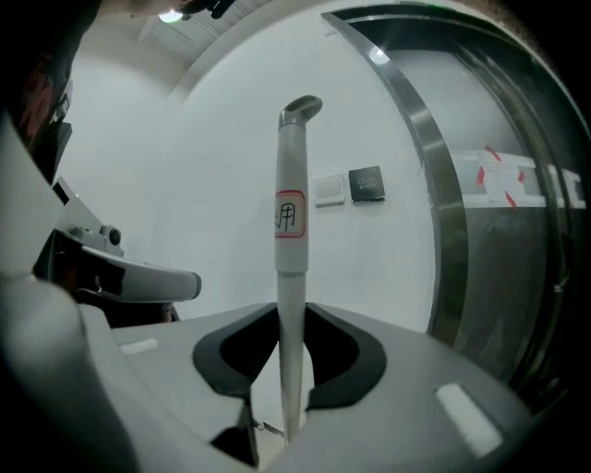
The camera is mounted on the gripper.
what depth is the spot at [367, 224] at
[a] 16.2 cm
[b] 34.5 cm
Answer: b
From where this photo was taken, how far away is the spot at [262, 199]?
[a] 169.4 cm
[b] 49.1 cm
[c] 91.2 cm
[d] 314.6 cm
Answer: b
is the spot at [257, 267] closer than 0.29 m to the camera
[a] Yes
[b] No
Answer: b
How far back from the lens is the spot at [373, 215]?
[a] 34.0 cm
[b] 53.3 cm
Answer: a
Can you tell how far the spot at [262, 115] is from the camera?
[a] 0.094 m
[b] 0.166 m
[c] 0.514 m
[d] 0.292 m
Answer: c
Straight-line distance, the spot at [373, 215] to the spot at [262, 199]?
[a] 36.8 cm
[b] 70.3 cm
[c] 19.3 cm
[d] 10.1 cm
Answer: a
